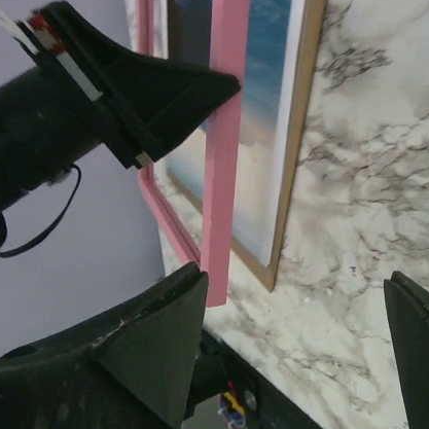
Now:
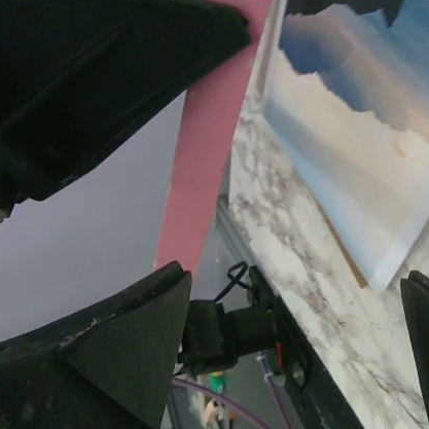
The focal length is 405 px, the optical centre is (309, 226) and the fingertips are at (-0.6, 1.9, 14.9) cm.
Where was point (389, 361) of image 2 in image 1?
[303, 341]
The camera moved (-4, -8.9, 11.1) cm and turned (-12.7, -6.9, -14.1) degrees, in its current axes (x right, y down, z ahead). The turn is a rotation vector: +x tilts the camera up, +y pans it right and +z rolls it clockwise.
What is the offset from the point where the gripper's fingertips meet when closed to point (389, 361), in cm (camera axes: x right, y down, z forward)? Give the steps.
Same point in image 1: (303, 341)
Lens distortion: small
Without the rotation = (303, 341) rotated by (12.7, 6.9, 14.1) degrees = (335, 250)
Parallax in y = 250 - 361 = -111 px
Pixels from centre = 250 - 226 = 24 px
Depth = (focal length * move down - pixels from centre * move ahead) / parallax = (405 * (-8.9) - 24 * 11.1) / (-111) = (-3604.5 - 266.4) / (-111) = -3870.9 / (-111) = 34.9 cm
Right of the camera = (x - centre x) * depth / focal length = (389 - 309) * 34.9 / 405 = 6.9 cm
Down from the camera = (y - centre y) * depth / focal length = (361 - 226) * 34.9 / 405 = 11.6 cm
Offset = (right, down, depth) - fingertips = (6.9, 11.6, 34.9) - (-0.6, 1.9, 14.9) = (7.5, 9.7, 20.0) cm
Between the fingers? no
